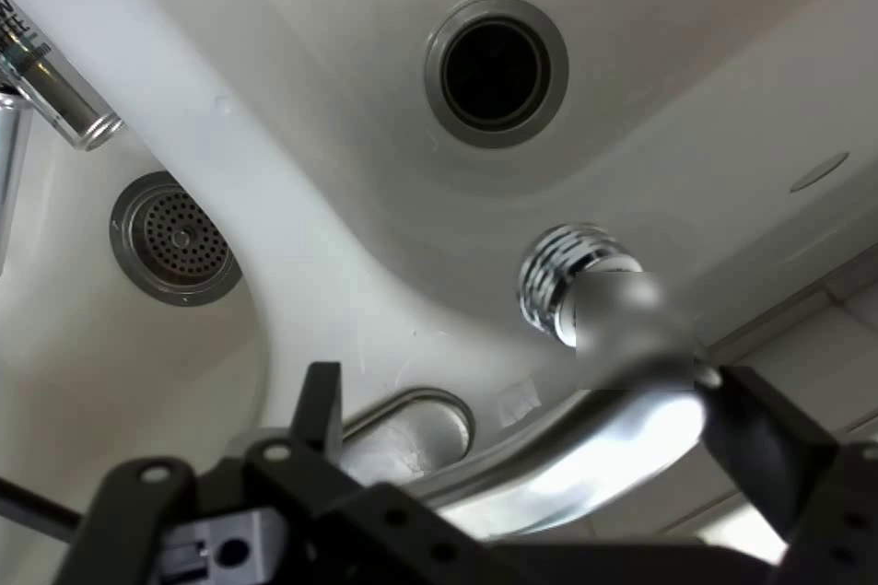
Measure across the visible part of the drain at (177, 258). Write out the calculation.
Actual span: about 11.2 cm
Edge pixels: (123, 191), (211, 301)
Apparent span = sqrt((211 - 123)^2 + (301 - 191)^2) = 141 px
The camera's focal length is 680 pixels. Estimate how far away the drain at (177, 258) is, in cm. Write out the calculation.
Depth = focal length * actual span / apparent span = 680 * 11.2 / 141 = 54.0 cm
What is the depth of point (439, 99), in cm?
56.1
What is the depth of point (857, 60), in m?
0.36
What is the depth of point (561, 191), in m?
0.57
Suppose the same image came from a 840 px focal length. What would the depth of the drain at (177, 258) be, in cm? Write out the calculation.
Depth = focal length * actual span / apparent span = 840 * 11.2 / 141 = 66.7 cm
